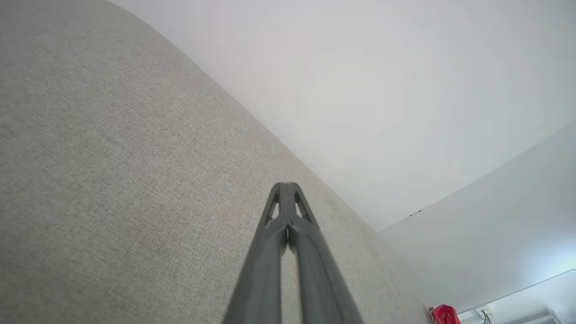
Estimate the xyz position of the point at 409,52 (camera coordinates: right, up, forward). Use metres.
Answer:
(0.309, 0.261, 0.554)

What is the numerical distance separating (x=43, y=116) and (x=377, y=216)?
92.1 cm

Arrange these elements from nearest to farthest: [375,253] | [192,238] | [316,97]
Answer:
[192,238]
[375,253]
[316,97]

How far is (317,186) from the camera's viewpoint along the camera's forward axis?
459 mm

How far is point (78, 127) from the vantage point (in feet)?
0.611

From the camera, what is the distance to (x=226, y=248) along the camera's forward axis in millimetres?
216

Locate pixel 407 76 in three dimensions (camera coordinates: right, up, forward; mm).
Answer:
(320, 210, 586)

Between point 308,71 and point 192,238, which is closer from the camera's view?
point 192,238

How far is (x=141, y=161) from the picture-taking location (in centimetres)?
20.9

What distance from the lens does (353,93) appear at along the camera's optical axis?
0.618 metres

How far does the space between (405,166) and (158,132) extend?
0.731 metres

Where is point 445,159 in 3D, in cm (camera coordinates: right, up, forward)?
(51.9, -1.4, 71.8)

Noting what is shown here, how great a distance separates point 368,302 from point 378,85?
51.2 cm

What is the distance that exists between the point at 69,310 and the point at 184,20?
0.619 m

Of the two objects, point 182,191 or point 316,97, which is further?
point 316,97

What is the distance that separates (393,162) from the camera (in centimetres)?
73.1

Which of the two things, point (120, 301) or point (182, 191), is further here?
point (182, 191)

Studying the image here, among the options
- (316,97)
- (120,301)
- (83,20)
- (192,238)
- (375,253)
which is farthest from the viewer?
(316,97)

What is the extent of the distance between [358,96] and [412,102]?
0.516ft

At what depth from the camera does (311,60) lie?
578 mm

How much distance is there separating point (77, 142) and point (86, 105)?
0.158 ft

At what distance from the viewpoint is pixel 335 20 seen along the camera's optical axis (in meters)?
0.522

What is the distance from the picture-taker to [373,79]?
1.950ft
